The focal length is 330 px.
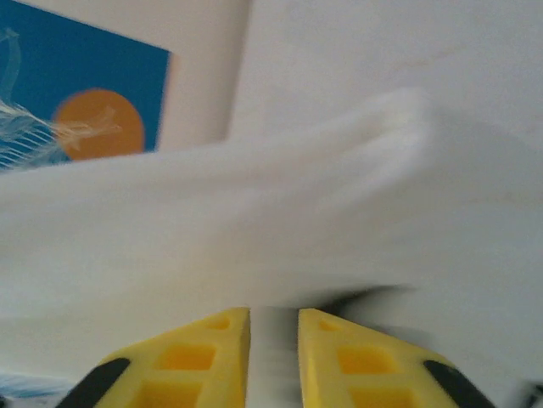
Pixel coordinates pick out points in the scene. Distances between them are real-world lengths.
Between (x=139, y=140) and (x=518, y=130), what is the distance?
0.629m

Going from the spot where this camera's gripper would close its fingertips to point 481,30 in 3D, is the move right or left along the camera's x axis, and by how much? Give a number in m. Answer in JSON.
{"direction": "right", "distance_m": 0.187}

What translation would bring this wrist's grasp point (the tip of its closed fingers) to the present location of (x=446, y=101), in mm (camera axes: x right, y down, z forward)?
(167, -131, 221)

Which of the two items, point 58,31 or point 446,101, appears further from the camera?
point 58,31

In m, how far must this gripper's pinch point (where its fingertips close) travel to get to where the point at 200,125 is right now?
0.695

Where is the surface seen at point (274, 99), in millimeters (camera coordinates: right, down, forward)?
(8, -178, 571)

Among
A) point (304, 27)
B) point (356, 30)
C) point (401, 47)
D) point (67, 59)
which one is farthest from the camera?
point (67, 59)

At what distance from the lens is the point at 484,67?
28.9 cm

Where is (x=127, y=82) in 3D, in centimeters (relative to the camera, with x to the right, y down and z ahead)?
(-27.7, -23.6, 64.6)

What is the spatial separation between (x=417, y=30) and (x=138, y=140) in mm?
541

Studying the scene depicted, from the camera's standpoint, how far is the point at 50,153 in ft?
1.986

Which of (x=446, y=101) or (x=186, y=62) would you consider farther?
(x=186, y=62)

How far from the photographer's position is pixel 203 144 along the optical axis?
752mm

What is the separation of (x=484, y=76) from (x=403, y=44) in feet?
0.345

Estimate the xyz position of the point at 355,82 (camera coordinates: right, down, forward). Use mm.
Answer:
(107, -152, 418)

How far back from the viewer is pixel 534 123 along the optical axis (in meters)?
0.256

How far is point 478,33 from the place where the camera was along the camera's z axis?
296mm

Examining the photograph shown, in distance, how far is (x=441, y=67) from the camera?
1.057ft

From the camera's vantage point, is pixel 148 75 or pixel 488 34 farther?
pixel 148 75

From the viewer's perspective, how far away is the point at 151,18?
643mm

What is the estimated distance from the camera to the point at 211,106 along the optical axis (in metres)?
0.742

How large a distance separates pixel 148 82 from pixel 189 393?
0.703m

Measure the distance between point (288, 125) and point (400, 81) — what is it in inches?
7.99

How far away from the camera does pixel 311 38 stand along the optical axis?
498mm

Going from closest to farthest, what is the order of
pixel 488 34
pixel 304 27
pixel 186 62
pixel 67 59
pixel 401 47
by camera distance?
pixel 488 34
pixel 401 47
pixel 304 27
pixel 67 59
pixel 186 62

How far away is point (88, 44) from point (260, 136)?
0.356 meters
